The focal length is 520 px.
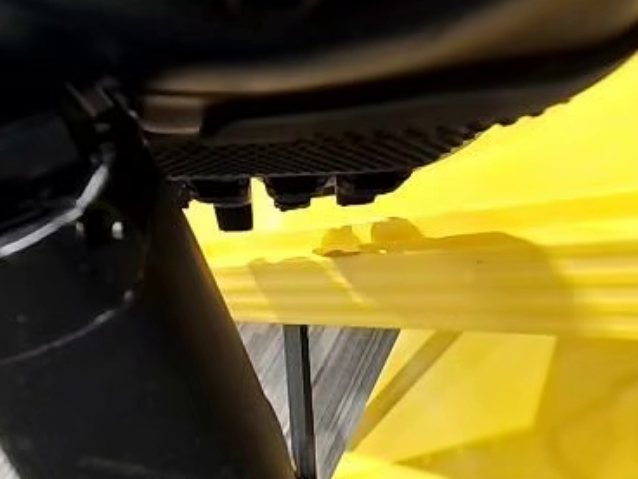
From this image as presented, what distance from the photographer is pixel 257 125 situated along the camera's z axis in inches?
2.64

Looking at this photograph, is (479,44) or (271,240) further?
(271,240)

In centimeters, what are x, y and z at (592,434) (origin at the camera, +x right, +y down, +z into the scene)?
(25.3, 18.5, 51.8)

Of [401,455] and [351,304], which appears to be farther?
[401,455]

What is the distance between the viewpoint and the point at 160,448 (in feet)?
0.196

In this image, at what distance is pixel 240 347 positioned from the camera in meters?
0.069

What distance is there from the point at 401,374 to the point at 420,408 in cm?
6.1

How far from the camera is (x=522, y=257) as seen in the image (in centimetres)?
18.4

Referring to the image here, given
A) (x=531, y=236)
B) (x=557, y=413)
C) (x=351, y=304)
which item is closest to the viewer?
(x=531, y=236)

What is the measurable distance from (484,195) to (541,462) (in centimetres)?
41.1

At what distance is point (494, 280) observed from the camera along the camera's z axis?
0.194m

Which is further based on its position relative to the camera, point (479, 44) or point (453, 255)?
point (453, 255)

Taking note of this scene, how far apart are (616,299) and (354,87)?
14.8 centimetres

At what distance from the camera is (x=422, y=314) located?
0.224 m

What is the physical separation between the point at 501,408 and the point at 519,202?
449mm

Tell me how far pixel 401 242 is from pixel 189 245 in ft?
0.508

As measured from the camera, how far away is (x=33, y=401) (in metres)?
0.054

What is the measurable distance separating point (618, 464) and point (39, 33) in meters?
0.569

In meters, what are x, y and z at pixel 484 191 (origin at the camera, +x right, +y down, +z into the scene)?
(0.061, -0.017, 0.213)

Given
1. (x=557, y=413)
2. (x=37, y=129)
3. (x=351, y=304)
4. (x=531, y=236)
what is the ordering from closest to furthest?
(x=37, y=129), (x=531, y=236), (x=351, y=304), (x=557, y=413)

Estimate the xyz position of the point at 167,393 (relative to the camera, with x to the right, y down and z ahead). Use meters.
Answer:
(-0.018, 0.018, 0.058)

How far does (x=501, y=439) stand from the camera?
550 millimetres

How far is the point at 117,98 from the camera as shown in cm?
5.9
